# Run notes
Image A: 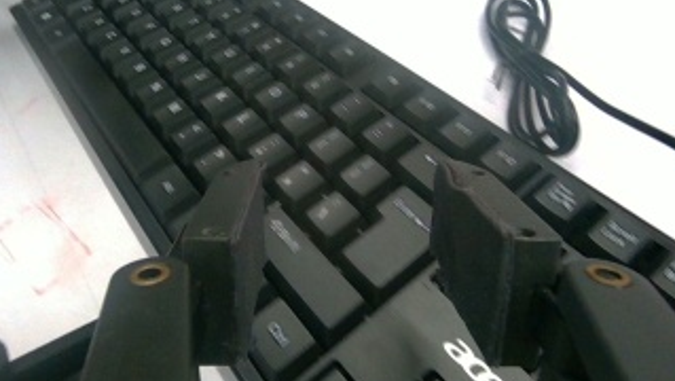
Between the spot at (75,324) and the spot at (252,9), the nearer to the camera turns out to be the spot at (75,324).
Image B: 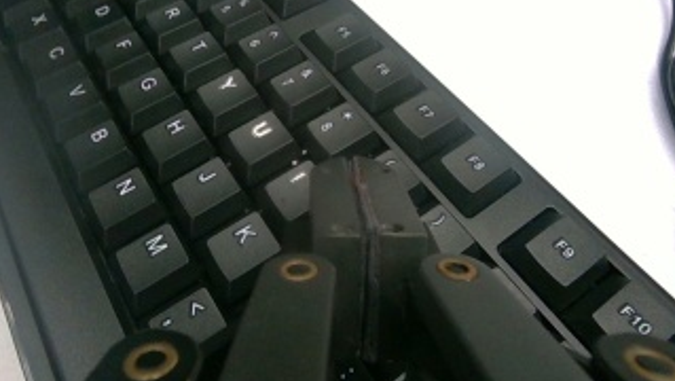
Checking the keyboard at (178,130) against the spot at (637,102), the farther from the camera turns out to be the spot at (637,102).
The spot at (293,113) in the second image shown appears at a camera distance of 12.7 cm.
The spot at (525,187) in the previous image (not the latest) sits 16.0 cm from the camera.
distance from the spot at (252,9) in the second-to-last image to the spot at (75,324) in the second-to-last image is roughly 17.3 cm
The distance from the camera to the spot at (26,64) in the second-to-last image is 25.1 cm.
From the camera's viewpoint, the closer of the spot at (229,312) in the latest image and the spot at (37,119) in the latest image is the spot at (229,312) in the latest image.
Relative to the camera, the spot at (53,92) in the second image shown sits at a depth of 12.8 cm.
